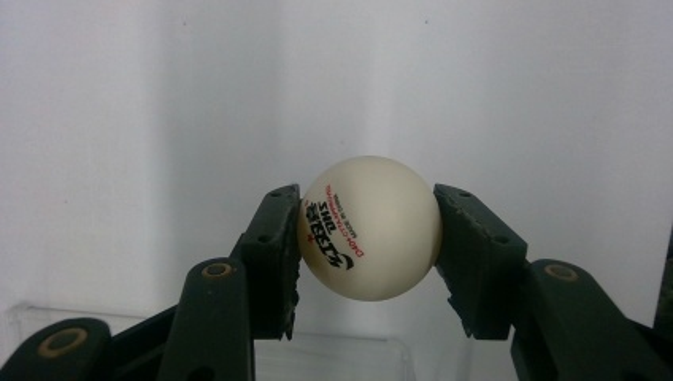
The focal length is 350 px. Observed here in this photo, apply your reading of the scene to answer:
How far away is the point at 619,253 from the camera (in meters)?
0.189

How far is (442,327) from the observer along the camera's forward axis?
207mm

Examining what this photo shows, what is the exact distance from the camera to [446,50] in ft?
0.587

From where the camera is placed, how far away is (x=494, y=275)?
0.218ft

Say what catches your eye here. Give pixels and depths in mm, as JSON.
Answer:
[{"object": "white ball", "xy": [369, 238], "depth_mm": 75}]

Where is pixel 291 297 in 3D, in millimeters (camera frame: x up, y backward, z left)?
(-25, -82, 11)

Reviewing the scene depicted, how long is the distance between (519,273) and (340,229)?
0.037 m

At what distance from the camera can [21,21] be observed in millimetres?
199

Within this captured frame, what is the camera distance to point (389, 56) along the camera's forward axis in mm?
182

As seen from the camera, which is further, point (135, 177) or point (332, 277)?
point (135, 177)

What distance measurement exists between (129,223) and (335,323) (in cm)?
14.3

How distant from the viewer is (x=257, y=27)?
186 mm

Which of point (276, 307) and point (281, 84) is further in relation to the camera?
point (281, 84)

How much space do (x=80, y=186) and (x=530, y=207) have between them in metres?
0.268

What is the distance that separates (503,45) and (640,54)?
2.59 inches

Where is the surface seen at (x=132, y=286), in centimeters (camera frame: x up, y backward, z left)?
(-6.2, -22.2, 13.2)

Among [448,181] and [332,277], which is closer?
[332,277]

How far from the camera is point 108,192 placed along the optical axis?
0.695ft
